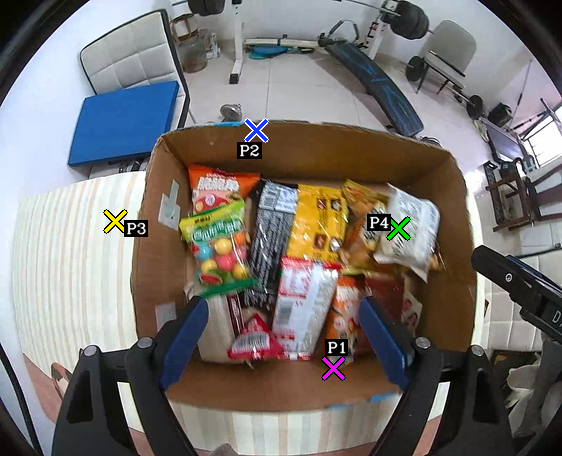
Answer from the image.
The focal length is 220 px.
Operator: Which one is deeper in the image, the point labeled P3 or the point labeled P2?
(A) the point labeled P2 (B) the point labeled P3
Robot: B
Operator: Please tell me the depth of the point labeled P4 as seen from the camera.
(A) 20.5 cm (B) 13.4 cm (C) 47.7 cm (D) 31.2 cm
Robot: A
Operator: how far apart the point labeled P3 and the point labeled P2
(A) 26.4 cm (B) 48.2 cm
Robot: A
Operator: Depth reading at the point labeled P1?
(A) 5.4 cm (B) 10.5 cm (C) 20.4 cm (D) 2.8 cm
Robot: C
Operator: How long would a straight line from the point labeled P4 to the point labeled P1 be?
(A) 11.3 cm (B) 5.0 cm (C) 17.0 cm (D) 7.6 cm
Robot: C
